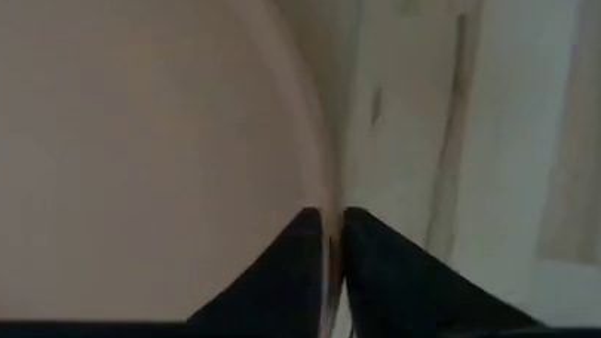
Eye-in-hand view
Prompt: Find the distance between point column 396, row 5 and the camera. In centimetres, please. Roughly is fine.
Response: Around 24 centimetres.

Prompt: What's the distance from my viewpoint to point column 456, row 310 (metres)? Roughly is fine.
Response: Around 0.06 metres.

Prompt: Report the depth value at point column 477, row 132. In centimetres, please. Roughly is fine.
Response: Around 24 centimetres.

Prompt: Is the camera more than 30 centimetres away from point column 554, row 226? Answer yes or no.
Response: No.

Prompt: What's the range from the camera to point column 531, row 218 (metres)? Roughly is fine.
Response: Around 0.25 metres.

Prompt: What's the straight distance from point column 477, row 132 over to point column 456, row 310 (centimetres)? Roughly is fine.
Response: Around 20 centimetres.

